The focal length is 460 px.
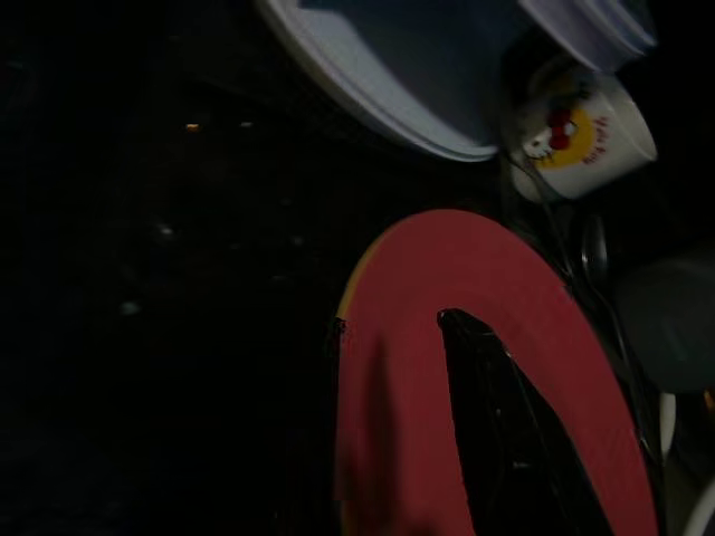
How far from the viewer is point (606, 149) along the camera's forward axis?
287 mm

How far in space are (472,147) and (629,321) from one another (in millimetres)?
200

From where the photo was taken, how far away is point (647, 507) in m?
0.214

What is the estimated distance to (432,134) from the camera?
0.843 ft

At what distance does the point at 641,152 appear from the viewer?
288mm

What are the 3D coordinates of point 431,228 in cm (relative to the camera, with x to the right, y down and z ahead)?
(3.1, -1.7, 19.7)

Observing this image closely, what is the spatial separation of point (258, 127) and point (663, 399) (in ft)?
1.240

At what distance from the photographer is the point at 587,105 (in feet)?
0.922

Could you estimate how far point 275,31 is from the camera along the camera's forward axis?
8.51 inches

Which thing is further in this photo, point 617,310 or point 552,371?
point 617,310

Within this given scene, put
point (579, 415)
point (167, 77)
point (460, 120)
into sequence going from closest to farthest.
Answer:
1. point (167, 77)
2. point (579, 415)
3. point (460, 120)

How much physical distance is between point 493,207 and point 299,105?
0.493 ft

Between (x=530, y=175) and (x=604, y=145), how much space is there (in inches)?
1.95

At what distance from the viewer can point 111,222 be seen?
0.467 feet

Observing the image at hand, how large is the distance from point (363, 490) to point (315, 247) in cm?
9.9

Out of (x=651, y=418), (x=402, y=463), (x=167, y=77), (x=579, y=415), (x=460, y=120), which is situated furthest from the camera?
(x=651, y=418)

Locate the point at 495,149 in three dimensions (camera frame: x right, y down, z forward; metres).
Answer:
(0.087, -0.076, 0.292)

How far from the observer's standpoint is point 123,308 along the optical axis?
13.5 centimetres

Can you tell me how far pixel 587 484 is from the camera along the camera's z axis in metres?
0.064

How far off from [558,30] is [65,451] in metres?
0.226

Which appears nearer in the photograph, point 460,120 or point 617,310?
point 460,120

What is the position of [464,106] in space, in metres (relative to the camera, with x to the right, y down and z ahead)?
(0.065, -0.100, 0.284)

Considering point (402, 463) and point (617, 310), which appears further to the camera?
point (617, 310)
